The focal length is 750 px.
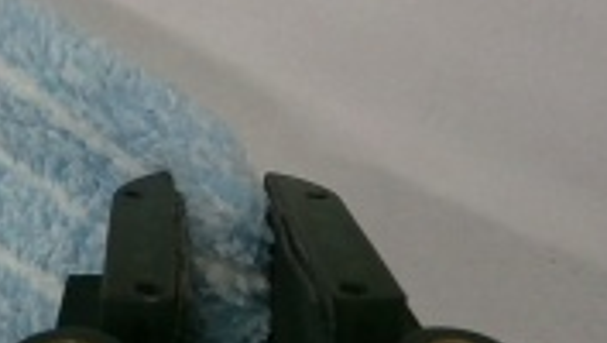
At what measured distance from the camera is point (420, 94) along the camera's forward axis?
0.128 metres

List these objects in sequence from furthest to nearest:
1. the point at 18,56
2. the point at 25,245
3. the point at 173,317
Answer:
the point at 18,56 > the point at 25,245 > the point at 173,317

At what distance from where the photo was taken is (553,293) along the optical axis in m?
0.110

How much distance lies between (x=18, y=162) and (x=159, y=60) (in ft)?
0.142

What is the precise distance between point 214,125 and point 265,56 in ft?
0.133

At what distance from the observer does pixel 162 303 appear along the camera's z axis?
0.069 m

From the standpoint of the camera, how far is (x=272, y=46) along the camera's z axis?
5.45 inches

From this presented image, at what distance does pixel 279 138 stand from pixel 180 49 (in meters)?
0.029

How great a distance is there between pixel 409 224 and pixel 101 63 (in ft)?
0.174

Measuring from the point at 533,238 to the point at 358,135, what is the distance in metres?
0.031

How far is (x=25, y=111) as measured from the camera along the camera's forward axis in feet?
0.363

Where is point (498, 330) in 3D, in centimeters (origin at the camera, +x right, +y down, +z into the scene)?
(2.6, 2.2, 10.9)

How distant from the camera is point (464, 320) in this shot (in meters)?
0.110

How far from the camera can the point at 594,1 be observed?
131 millimetres

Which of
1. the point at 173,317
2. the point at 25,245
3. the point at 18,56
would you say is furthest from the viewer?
the point at 18,56

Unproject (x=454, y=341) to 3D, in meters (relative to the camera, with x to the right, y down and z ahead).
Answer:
(0.013, 0.015, 0.071)

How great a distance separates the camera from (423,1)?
0.137 meters

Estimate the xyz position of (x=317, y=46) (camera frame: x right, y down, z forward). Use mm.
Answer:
(2, -22, 137)

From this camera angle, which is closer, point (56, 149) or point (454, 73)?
point (56, 149)

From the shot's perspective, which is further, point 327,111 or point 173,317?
point 327,111

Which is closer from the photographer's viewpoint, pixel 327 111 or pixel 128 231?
pixel 128 231

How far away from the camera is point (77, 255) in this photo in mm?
95
